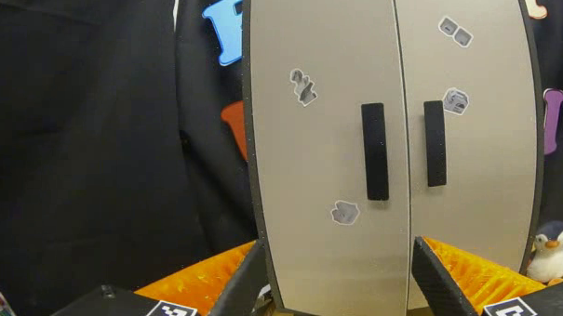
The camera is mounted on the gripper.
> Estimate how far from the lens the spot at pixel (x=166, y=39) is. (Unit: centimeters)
104 cm
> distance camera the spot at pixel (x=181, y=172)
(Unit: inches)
45 in
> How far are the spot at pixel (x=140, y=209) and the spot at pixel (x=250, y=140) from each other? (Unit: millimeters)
686 mm
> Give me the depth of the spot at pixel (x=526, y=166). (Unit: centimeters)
37 cm
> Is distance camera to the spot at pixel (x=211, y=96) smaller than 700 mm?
No
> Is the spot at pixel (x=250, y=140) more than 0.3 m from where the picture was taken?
Yes
